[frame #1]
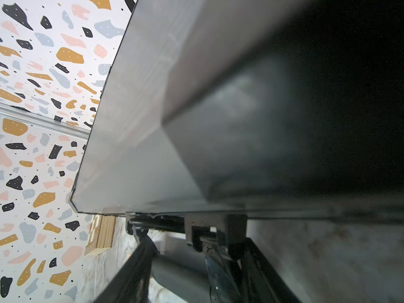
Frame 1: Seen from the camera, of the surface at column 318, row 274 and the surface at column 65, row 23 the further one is the surface at column 65, row 23.
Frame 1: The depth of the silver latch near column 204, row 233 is 99 mm.
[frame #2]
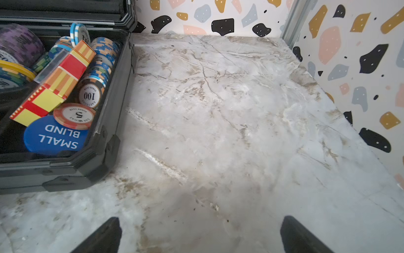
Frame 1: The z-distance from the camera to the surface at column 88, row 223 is 643 mm.
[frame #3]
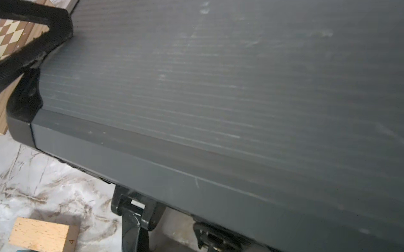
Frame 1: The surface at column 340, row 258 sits 83 mm from the camera.
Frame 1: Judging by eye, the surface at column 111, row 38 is 345 mm from the camera.
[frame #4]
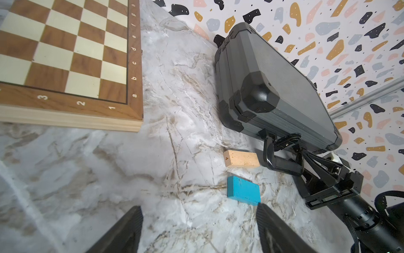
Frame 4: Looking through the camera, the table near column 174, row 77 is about 267 mm away.
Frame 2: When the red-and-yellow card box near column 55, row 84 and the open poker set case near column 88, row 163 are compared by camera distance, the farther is the red-and-yellow card box.
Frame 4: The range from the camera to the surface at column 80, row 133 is 150 mm.
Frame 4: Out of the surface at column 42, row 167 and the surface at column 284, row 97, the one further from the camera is the surface at column 284, row 97.
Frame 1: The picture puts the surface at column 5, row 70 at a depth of 423 mm.
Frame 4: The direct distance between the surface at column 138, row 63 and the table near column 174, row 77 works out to 82 mm.
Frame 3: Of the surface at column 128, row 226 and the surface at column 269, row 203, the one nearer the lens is the surface at column 269, row 203.
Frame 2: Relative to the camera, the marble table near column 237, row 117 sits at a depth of 230 mm.
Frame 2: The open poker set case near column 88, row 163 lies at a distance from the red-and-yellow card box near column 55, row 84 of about 85 mm.
